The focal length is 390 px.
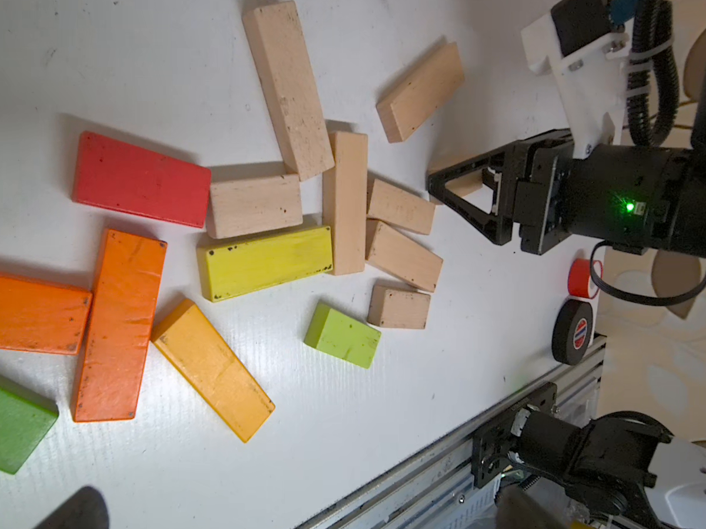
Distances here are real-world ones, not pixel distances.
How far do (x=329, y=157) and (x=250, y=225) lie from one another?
0.229 ft

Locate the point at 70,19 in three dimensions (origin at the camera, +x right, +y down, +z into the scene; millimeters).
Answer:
(-124, -100, 162)

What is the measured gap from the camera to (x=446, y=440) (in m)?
0.421

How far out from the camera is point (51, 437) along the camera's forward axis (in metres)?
0.171

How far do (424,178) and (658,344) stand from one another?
58.1cm

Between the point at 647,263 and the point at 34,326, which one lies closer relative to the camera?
the point at 34,326

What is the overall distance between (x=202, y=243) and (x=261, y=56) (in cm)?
10.3

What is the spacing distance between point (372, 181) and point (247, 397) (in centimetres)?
16.3

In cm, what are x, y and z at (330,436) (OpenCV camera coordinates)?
(-1.9, 12.8, 30.4)

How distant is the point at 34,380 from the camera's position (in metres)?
0.164

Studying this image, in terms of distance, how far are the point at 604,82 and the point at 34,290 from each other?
0.349 meters

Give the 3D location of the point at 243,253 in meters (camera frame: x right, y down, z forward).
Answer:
(-0.064, -0.006, 0.219)

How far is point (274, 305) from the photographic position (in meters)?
0.254

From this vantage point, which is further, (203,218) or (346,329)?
(346,329)

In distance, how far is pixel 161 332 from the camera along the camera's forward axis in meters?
0.192

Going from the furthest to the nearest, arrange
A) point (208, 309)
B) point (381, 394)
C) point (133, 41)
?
point (381, 394) > point (208, 309) > point (133, 41)

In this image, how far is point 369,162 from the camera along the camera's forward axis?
0.299m

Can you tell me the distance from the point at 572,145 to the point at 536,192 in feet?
0.126

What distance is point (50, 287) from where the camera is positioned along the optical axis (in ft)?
0.507

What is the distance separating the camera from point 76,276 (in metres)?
0.172

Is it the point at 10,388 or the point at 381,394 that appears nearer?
the point at 10,388

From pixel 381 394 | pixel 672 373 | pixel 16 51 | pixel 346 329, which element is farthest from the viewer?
pixel 672 373

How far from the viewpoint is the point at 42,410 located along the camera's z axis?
15.6 cm
